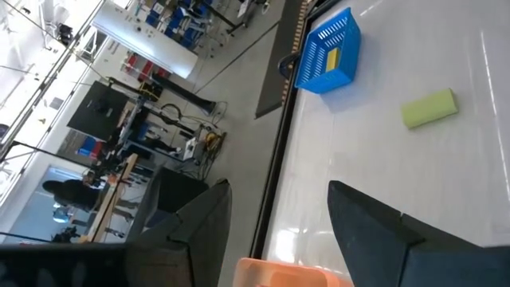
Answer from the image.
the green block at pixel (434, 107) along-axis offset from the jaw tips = 22.5 cm
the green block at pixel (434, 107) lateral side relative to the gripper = right
